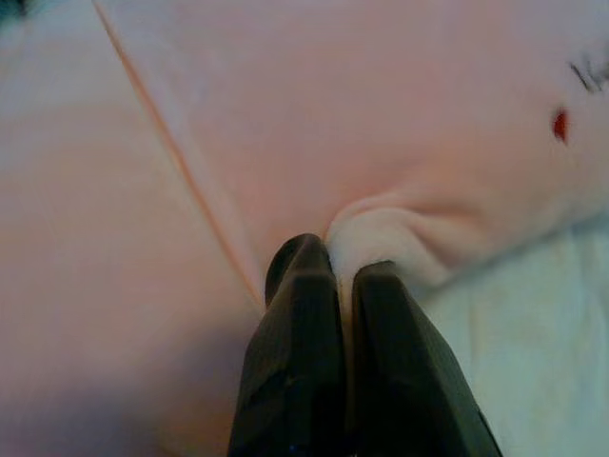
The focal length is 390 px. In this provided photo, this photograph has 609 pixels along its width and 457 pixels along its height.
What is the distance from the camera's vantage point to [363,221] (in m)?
0.097

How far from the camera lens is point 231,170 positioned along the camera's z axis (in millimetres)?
121

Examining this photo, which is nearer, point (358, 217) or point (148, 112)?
point (358, 217)

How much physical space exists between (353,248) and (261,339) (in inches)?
1.21

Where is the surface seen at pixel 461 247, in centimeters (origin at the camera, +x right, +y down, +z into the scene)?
(4.8, 0.6, 11.8)

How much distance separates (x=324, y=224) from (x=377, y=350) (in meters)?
0.051

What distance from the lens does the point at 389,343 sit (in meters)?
0.064

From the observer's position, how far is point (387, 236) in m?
0.095

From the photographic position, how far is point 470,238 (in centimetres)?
11.9

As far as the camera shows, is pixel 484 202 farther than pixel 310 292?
Yes

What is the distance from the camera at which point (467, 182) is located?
114 millimetres

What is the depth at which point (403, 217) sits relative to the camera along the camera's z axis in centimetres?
10.3

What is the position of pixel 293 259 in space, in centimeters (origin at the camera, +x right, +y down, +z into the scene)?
(-0.2, 0.7, 8.5)

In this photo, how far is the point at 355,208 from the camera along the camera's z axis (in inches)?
4.16

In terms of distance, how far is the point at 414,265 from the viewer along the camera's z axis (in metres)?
0.103

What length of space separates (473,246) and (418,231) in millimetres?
29

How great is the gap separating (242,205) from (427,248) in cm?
5.5

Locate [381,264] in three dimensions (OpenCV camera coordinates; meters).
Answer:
(0.017, 0.008, 0.084)

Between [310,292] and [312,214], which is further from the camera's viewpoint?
[312,214]

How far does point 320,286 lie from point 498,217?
0.076 meters

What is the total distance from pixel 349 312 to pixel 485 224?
6.5 cm

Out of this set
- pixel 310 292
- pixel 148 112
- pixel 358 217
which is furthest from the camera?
pixel 148 112

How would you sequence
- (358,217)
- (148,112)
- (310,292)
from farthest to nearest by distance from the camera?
(148,112)
(358,217)
(310,292)
